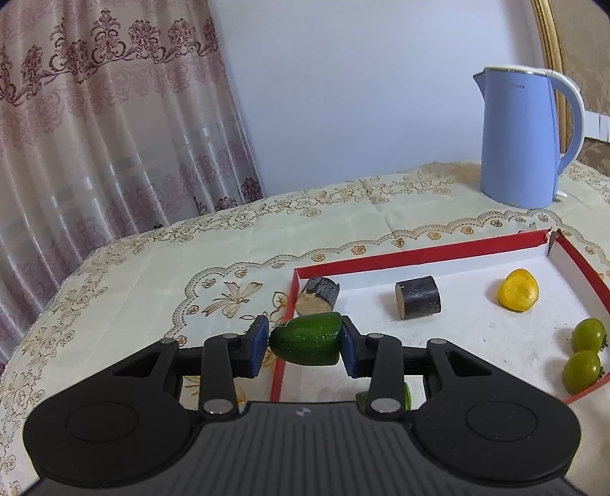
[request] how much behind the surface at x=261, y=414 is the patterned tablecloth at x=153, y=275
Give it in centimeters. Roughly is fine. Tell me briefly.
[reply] 36 cm, approximately.
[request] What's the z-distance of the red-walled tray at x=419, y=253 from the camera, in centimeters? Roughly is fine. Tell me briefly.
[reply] It's about 27 cm away.
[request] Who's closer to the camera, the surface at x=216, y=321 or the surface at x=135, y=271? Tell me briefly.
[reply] Going with the surface at x=216, y=321.
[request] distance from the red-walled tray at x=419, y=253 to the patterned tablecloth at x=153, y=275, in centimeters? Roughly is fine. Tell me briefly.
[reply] I'd say 39 cm.
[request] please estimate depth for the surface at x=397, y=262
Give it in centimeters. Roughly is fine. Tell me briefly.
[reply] The camera is 28 cm from the surface at x=397, y=262.
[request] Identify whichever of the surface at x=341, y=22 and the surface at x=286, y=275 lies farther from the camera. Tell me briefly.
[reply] It would be the surface at x=341, y=22.
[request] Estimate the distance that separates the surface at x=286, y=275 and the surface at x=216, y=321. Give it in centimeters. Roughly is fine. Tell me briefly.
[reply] My estimate is 10 cm.
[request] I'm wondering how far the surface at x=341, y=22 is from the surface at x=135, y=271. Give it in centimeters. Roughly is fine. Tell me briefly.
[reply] I'd say 104 cm.
